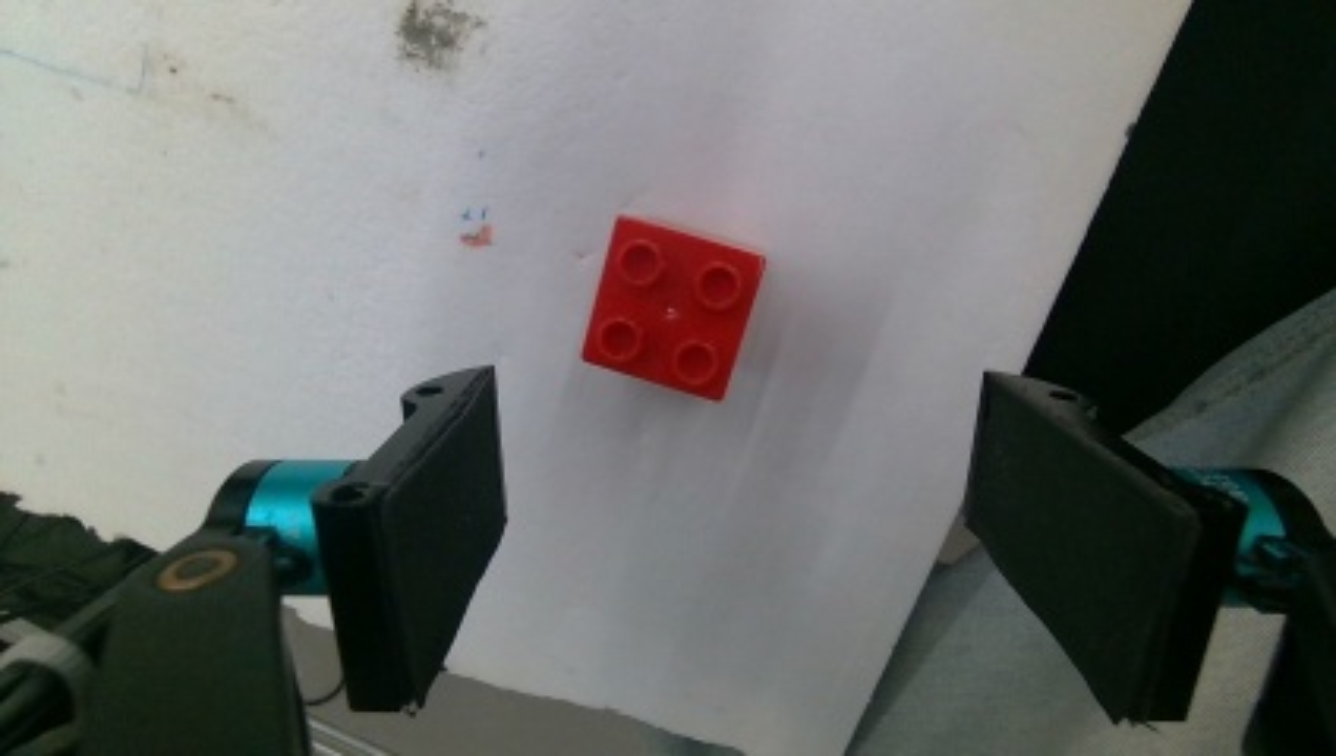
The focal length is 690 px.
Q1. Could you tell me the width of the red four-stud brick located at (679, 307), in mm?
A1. I'd estimate 31 mm.

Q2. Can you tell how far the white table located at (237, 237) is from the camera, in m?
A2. I'd say 0.190 m.

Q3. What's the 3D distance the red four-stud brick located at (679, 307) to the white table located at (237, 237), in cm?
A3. Roughly 13.6 cm in a straight line.

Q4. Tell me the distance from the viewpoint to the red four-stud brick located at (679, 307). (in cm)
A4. Roughly 13.8 cm from the viewpoint.

